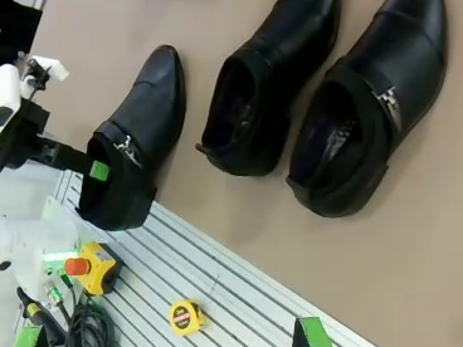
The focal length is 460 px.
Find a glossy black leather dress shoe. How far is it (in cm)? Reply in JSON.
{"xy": [140, 135], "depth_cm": 60.9}
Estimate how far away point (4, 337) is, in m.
2.298
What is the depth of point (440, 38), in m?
0.370
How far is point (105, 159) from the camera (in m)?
0.617
